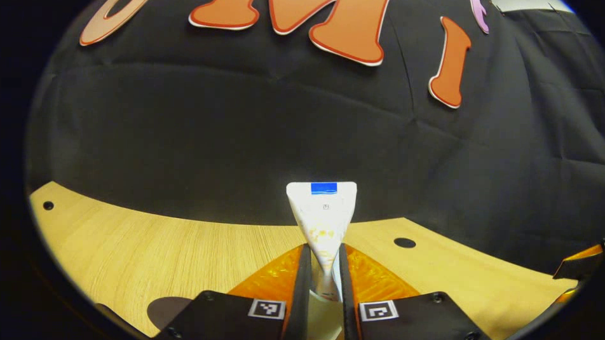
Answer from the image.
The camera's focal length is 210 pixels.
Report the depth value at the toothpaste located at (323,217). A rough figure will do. 140 millimeters or so.
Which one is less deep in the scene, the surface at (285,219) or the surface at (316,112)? Going with the surface at (316,112).
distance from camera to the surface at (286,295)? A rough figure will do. The camera is 81 millimeters from the surface at (286,295).
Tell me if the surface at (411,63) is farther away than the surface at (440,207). no
